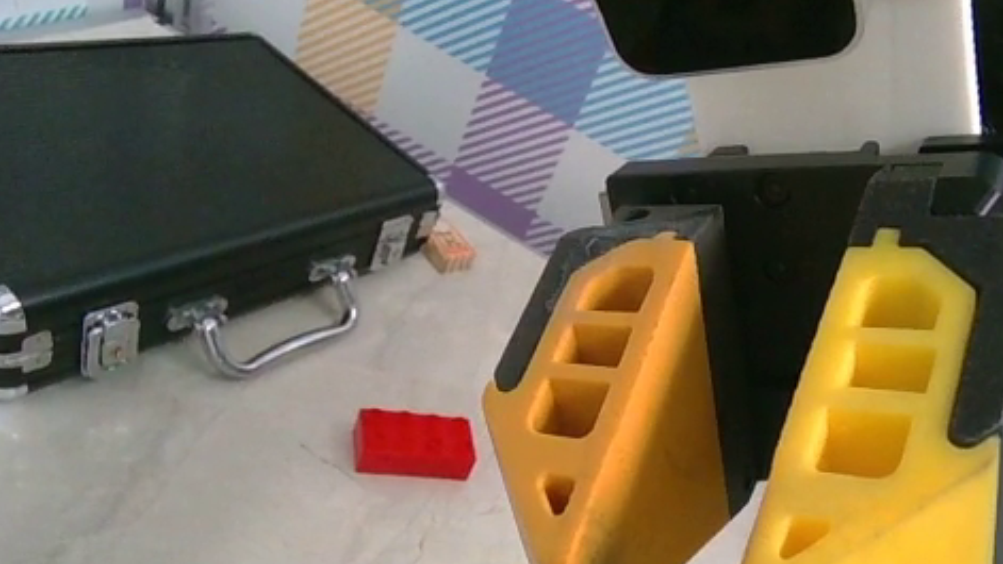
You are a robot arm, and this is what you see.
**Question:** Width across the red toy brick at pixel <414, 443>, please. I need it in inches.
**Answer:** 1.4 in

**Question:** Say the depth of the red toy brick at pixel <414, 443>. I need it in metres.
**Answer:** 0.460 m

